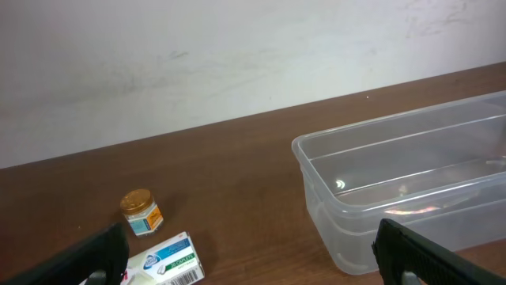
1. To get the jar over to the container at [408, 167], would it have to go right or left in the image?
right
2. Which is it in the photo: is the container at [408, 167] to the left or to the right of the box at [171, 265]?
right
